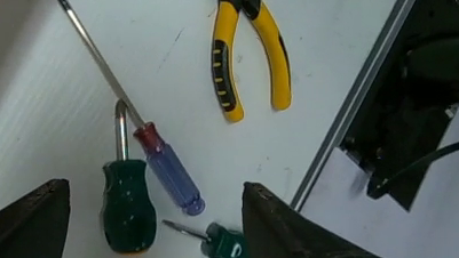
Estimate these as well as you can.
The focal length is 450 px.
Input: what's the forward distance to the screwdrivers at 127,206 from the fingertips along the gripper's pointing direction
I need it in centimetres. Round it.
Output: roughly 6 centimetres
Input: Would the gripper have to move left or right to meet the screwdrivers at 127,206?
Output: left
